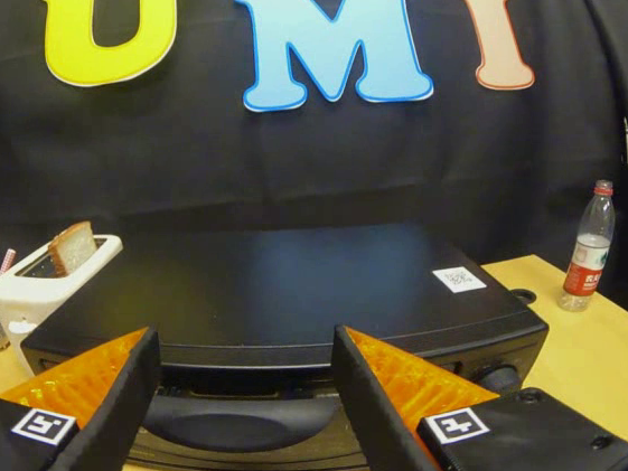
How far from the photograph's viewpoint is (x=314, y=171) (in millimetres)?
648

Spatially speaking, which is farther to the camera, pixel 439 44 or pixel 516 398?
pixel 439 44

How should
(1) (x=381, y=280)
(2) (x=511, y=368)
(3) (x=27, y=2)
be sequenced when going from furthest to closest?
(3) (x=27, y=2)
(1) (x=381, y=280)
(2) (x=511, y=368)

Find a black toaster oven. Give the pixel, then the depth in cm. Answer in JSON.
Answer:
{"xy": [300, 291], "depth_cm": 25.4}

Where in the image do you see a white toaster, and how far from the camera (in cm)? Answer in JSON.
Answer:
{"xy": [54, 285], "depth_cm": 29.1}

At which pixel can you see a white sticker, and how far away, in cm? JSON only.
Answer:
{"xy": [458, 279], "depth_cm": 25.7}

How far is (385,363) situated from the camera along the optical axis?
0.396 feet

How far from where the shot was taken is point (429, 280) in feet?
0.851

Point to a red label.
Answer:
(583, 281)

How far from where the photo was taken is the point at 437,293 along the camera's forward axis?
0.789ft

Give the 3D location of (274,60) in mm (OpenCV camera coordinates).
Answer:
(-60, -352, 578)

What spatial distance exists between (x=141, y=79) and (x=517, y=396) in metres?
0.700

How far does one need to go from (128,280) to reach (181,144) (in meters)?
0.413

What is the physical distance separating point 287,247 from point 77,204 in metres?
0.504

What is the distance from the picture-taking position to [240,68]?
57.4cm

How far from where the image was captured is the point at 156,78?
1.822 feet

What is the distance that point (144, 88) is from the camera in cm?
55.7

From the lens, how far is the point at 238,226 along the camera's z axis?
0.660 meters

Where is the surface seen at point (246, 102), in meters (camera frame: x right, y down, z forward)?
(-0.113, -0.266, 0.593)

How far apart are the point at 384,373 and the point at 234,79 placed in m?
0.612

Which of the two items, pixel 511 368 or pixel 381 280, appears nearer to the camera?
pixel 511 368

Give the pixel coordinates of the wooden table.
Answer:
(602, 369)
